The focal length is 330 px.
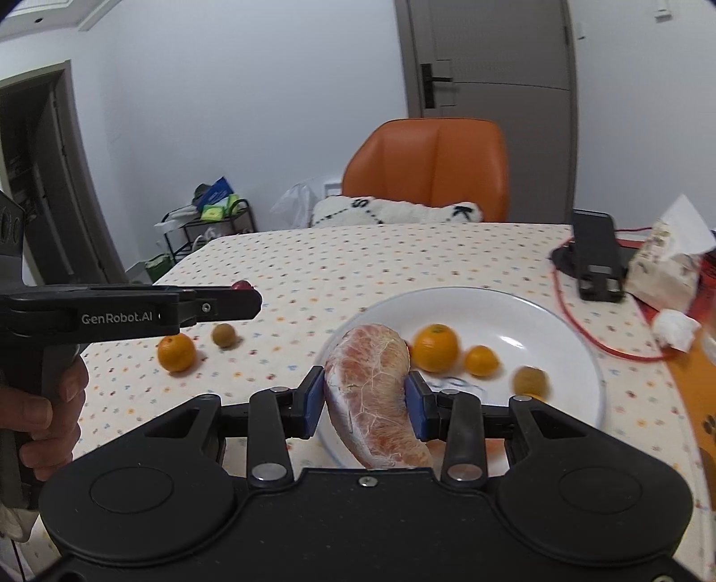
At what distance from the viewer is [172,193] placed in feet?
6.625

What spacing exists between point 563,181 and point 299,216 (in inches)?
56.63

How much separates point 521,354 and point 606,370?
8.7cm

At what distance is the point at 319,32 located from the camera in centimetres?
133.2

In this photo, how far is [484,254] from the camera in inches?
17.03

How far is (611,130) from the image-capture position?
985 millimetres

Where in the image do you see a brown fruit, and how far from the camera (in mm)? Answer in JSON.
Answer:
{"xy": [530, 382], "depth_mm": 213}

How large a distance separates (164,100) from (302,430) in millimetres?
2445

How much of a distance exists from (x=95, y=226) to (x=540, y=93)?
10.675 ft

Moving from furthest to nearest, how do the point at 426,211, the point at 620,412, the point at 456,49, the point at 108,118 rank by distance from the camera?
the point at 108,118 → the point at 456,49 → the point at 426,211 → the point at 620,412

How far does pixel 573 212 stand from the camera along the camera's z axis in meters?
0.352

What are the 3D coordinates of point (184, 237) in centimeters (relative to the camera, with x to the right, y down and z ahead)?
(-130.1, -40.9, 208.4)

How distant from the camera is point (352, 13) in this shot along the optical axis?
4.097 ft

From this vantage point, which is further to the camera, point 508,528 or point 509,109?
point 509,109

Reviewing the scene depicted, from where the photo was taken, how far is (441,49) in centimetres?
128.2

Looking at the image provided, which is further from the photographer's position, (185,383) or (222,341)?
(222,341)

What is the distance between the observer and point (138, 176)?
6.512 ft

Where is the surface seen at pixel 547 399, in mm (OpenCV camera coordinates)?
(131, 76, 211)
